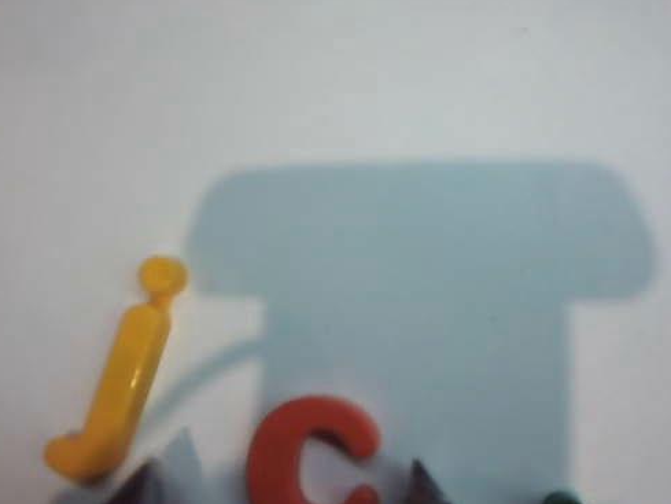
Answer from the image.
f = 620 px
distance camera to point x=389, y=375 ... 0.105 metres
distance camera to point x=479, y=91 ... 0.111 metres
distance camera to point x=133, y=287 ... 0.116 metres
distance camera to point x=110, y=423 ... 0.107 metres
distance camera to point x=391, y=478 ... 0.103 metres
